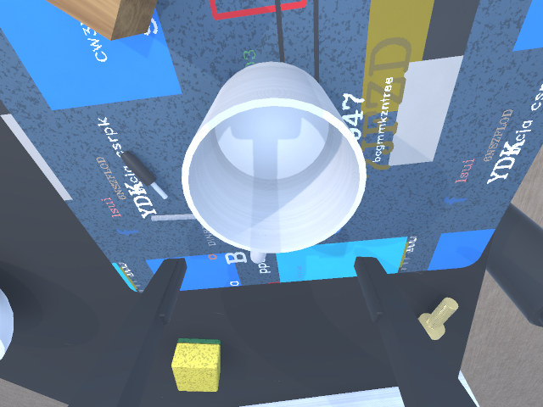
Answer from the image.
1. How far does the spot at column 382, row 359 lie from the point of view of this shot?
43.3 cm
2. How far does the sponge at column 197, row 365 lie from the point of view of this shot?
35.2 cm
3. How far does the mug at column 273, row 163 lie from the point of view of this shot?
20.2 cm
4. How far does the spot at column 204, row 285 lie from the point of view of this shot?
30.2 cm
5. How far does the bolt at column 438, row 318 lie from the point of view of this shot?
31.6 cm
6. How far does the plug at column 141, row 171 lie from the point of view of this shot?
19.9 cm
